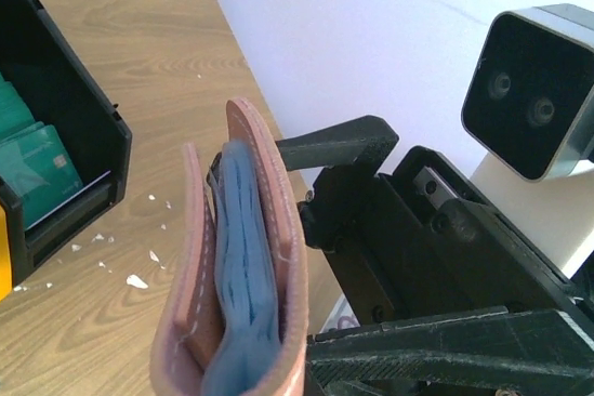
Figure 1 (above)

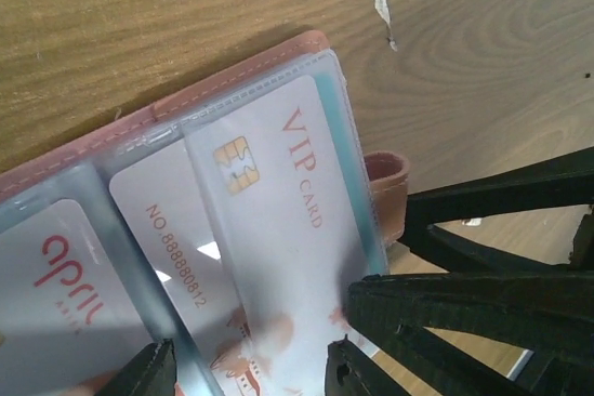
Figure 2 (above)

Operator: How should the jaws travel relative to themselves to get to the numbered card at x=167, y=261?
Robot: Left by 1.8cm, then up by 2.4cm, then forward by 0.6cm
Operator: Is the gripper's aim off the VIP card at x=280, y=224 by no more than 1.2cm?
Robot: No
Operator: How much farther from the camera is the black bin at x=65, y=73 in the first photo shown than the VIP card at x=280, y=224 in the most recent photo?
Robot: 19.6cm
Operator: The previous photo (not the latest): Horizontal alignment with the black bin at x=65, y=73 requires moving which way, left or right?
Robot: Left
